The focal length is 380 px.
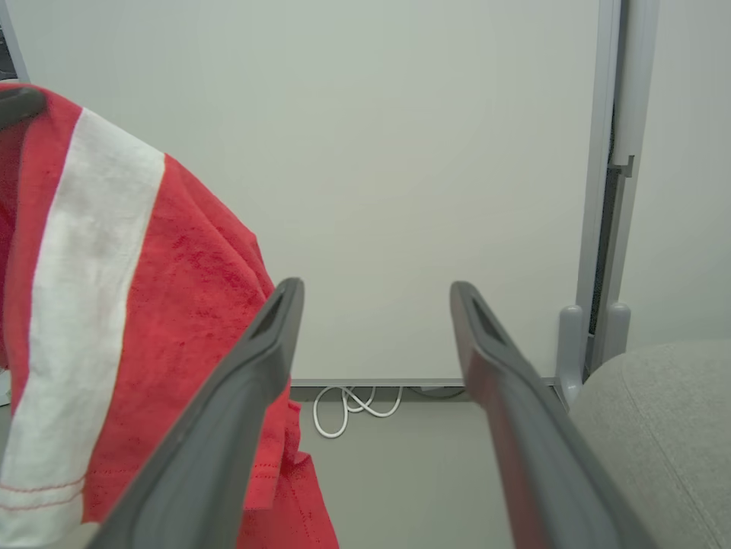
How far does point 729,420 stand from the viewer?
0.27 metres

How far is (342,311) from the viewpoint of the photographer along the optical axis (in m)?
0.75

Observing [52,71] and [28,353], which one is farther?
[52,71]

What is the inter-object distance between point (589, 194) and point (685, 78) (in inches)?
7.95

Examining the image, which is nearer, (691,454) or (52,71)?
(691,454)

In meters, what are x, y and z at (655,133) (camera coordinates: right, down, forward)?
(0.439, -0.214, 0.533)

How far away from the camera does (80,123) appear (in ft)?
0.49

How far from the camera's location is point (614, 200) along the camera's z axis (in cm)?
58.8

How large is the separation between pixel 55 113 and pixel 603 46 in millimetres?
641

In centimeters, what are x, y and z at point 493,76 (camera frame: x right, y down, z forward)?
(19.0, -29.6, 54.4)

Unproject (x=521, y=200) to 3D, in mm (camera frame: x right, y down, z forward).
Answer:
(259, -123, 608)

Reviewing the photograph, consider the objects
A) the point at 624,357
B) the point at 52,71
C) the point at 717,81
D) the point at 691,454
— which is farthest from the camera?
the point at 52,71

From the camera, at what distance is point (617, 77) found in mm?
524

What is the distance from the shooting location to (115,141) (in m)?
0.16

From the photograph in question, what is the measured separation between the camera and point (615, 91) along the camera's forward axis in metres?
0.53

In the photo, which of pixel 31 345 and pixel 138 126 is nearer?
pixel 31 345

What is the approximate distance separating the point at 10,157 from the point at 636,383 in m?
0.47

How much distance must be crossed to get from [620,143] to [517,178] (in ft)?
0.53

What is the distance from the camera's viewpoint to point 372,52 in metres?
0.56

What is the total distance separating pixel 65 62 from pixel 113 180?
728 mm

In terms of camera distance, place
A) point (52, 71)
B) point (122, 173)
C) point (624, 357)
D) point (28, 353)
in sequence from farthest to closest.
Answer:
point (52, 71) → point (624, 357) → point (122, 173) → point (28, 353)

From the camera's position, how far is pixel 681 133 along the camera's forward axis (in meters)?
0.53

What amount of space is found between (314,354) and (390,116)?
0.50 m
